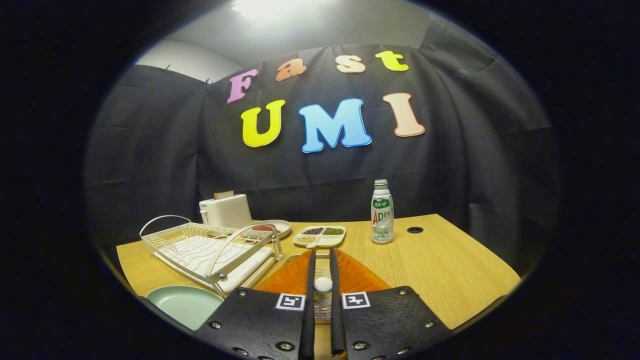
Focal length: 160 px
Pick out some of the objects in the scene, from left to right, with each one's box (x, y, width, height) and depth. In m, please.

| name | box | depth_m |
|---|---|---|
| white toaster | [199, 194, 53, 35] | 0.583 |
| purple foam letter | [226, 69, 32, 35] | 0.841 |
| yellow foam letter | [241, 100, 44, 47] | 0.833 |
| white divided plate | [252, 220, 39, 20] | 0.616 |
| white divided plate | [293, 224, 53, 24] | 0.449 |
| blue foam letter | [298, 98, 74, 55] | 0.736 |
| white plastic bottle | [371, 180, 23, 64] | 0.398 |

